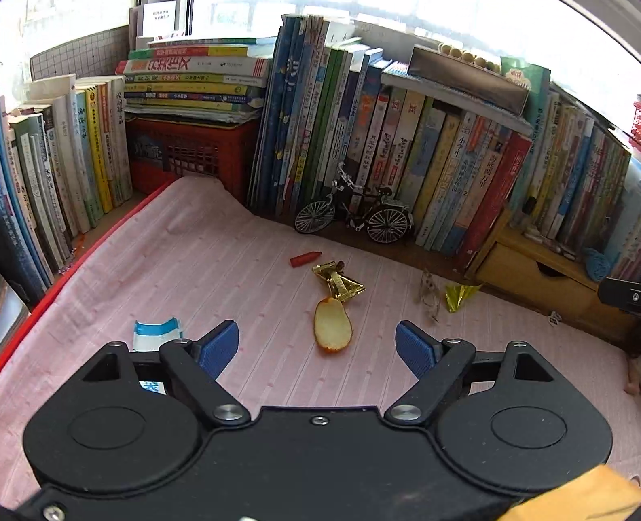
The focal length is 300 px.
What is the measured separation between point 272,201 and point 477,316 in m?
0.35

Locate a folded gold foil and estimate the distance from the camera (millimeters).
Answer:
[460,295], 395 millimeters

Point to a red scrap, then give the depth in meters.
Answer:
(306, 258), 0.403 meters

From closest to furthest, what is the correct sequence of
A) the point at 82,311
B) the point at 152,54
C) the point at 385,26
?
1. the point at 82,311
2. the point at 152,54
3. the point at 385,26

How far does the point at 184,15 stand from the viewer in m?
0.47

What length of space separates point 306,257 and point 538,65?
417mm

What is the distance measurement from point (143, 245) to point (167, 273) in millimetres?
49

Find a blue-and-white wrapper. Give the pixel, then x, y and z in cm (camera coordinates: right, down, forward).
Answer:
(156,332), at (-17.8, 8.0, 28.9)

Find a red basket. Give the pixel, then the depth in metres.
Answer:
(188,152), 0.417 metres

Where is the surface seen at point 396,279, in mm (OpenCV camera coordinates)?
(106, 27, 412)

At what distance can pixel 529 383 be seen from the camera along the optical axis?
6.4 centimetres

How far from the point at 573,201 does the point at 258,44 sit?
0.54 metres

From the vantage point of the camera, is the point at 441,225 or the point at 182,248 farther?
the point at 441,225

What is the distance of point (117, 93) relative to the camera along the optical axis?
322 millimetres

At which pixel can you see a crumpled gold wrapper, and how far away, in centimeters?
(339, 280), 36.3 centimeters

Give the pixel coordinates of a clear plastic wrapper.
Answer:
[427,294]

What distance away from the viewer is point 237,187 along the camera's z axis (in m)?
0.44

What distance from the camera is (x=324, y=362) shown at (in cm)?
30.9

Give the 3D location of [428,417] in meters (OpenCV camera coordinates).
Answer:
(0.025, 0.036, 0.060)

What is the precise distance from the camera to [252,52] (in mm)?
314

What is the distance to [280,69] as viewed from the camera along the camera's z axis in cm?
31.5

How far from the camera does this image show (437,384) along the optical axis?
0.238 ft

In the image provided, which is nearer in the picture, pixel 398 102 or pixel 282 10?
pixel 398 102
